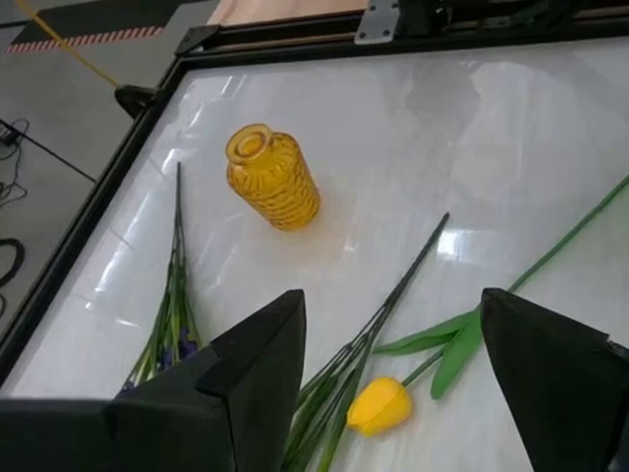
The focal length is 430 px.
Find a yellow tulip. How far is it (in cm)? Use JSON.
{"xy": [381, 405], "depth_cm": 29.8}
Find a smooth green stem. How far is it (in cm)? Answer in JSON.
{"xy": [429, 362], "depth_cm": 32.2}
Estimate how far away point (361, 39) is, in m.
0.529
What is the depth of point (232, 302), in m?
0.412
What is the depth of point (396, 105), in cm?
48.1
